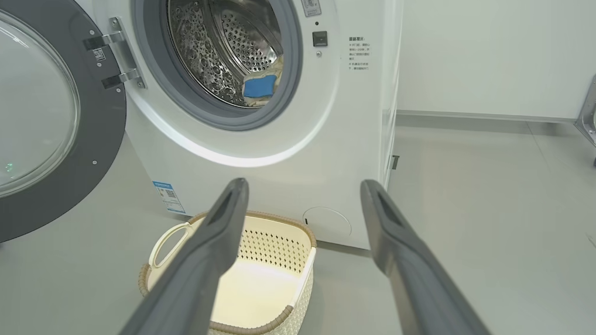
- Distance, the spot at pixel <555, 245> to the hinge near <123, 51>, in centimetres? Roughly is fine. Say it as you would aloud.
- One hundred centimetres
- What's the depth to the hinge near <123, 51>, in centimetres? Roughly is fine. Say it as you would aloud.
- Fifty-six centimetres
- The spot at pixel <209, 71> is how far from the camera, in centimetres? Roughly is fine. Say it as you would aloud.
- Sixty-five centimetres
